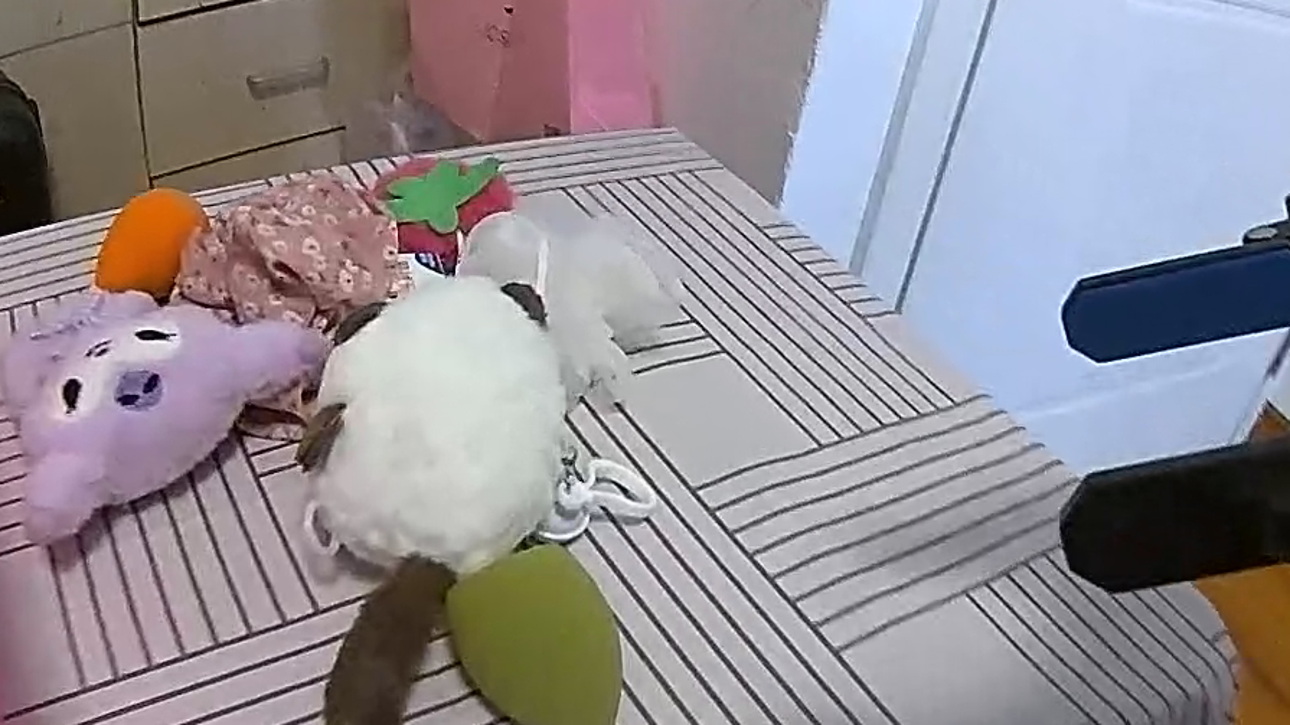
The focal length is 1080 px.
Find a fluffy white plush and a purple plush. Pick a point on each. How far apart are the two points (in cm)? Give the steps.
Fluffy white plush: pixel (443, 461), depth ~ 26.4 cm
Purple plush: pixel (123, 389), depth ~ 28.0 cm
Offset across the image ~ 10.9 cm
Depth offset = 28.0 - 26.4 = 1.6 cm
Total distance = sqrt(offset across the image**2 + depth offset**2) = sqrt(10.9**2 + 1.6**2) = 11.0 cm
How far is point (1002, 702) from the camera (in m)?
0.309
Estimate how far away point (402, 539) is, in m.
0.265
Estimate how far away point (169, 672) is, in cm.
25.9
